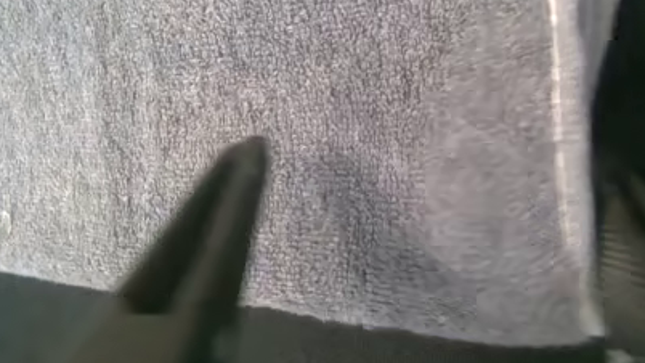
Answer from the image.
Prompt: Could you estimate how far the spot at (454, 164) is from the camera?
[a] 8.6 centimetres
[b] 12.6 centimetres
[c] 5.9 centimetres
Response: b

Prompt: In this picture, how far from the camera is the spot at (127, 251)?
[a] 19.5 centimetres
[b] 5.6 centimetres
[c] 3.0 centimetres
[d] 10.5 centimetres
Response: a

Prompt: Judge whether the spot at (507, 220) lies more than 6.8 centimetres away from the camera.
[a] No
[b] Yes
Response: b

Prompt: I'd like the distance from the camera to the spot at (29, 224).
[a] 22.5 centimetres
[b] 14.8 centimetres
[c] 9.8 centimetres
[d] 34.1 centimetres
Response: a

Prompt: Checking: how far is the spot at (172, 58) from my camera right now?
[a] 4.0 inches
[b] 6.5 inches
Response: b

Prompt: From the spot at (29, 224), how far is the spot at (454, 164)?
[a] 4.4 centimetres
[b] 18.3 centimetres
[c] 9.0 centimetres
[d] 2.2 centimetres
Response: b

